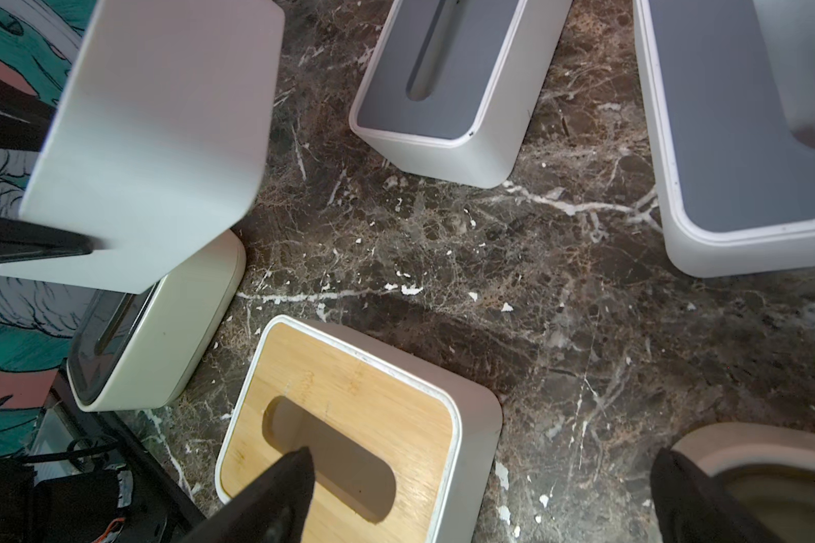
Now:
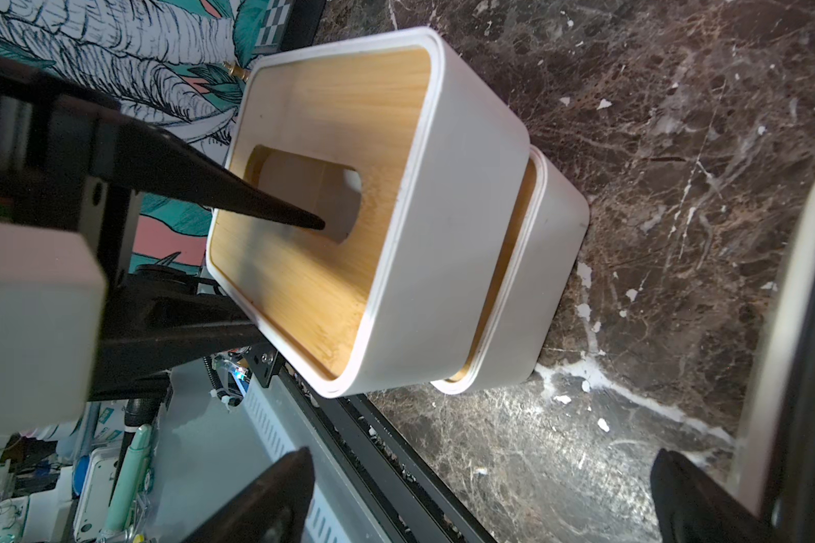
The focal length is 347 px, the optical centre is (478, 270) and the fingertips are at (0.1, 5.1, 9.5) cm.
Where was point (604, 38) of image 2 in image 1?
[502, 245]
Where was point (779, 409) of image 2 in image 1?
out of view
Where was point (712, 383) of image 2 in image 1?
out of view
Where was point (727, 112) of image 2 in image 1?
[603, 339]
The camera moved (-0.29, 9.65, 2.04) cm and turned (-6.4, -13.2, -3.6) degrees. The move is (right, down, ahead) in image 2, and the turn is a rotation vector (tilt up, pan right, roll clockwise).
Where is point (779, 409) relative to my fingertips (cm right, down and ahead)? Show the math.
Same point in image 1: out of view, so can't triangulate
Depth by eye ≈ 9.2 cm
Right of the camera ≈ 8.0 cm
Down from the camera ≈ 3.5 cm
From the fingertips = (right, down, depth) − fingertips = (8.0, 3.5, 9.2) − (0.1, 5.1, 9.5) = (7.9, -1.6, -0.3) cm
Is that point where the fingertips would close? no
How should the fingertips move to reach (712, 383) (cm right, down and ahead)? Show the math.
Same point in image 1: out of view, so can't triangulate
Depth by eye ≈ 15.9 cm
Right of the camera ≈ 10.7 cm
Down from the camera ≈ 4.9 cm
From the fingertips = (right, down, depth) − fingertips = (10.7, 4.9, 15.9) − (0.1, 5.1, 9.5) = (10.6, -0.2, 6.4) cm
Is that point where the fingertips would close? no
